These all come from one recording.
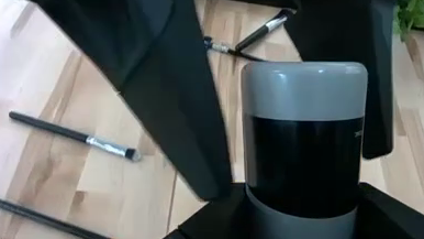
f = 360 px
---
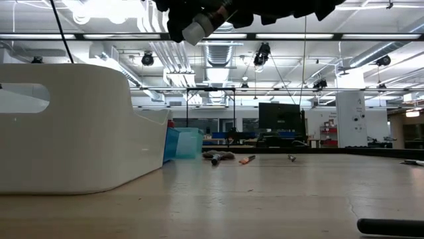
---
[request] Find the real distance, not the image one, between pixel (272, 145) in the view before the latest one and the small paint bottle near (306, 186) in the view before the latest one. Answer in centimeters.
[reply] 1.3 cm
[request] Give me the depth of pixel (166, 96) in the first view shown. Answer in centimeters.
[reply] 7.6 cm
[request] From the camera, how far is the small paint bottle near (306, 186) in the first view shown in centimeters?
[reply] 8.1 cm
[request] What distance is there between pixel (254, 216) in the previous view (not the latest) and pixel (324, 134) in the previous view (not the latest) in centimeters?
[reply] 2.9 cm
